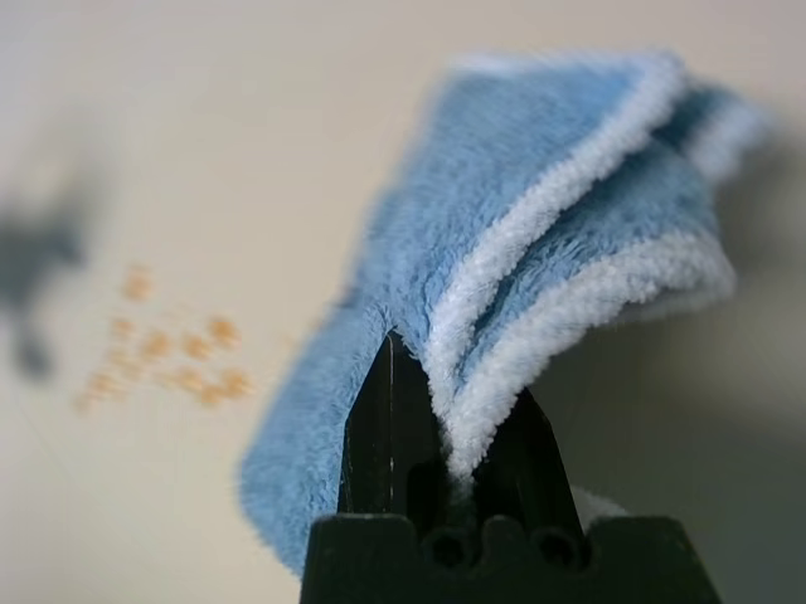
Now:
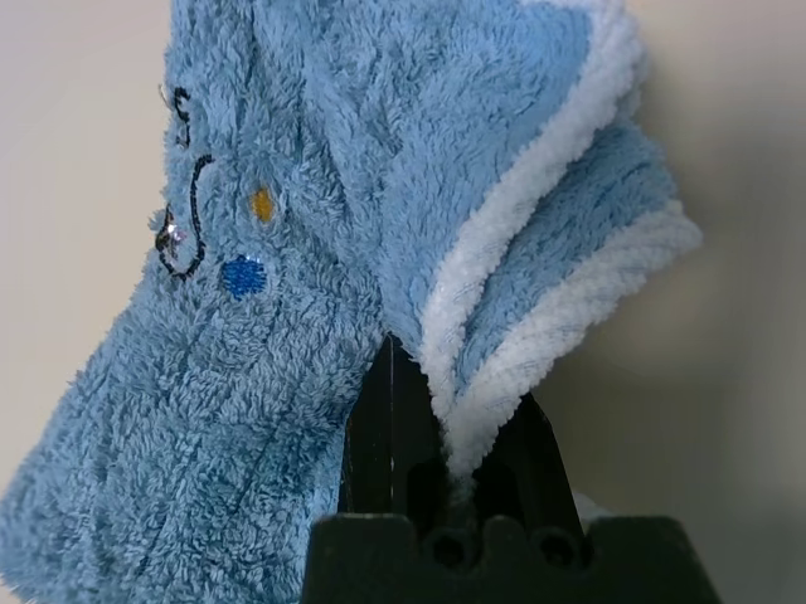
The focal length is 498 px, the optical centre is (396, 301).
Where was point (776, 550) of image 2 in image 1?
out of view
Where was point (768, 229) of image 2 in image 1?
[694, 302]
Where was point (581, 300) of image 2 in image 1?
moved
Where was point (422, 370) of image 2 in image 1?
moved
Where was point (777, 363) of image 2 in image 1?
[701, 425]
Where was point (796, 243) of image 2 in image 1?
[720, 315]
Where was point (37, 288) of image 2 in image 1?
[192, 330]
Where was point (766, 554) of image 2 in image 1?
out of view
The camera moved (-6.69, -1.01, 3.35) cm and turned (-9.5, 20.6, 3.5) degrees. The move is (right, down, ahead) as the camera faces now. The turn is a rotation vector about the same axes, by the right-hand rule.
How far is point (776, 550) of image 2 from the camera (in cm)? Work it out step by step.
In image 1: out of view, so can't triangulate
Depth ≈ 12.7 cm
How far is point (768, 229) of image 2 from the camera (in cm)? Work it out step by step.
In image 1: (694, 302)
Lens distortion: small
With the camera's turn undone = (694, 302) rotated by (9.5, -20.6, -3.5) degrees = (486, 212)
Shift in x = 486 − 768 = -282 px
Pixels from centre = 486 − 396 = 90 px
Depth = (focal length × move right − pixels from centre × move ahead) / shift = (498 × (-6.69) − 90 × 3.35) / (-282) = (-3331.62 − 301.5) / (-282) = -3633.12 / (-282) = 12.9 cm
